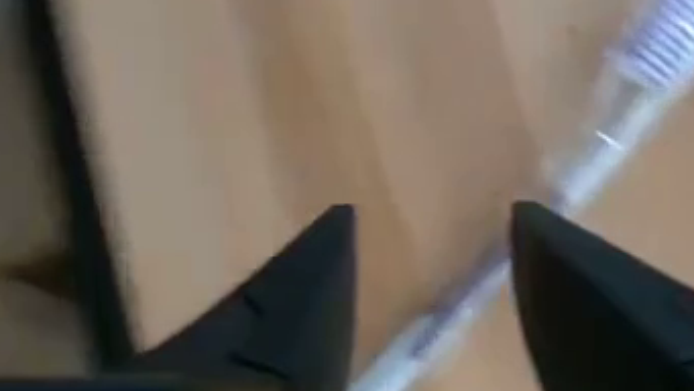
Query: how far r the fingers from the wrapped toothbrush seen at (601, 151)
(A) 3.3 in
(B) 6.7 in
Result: A
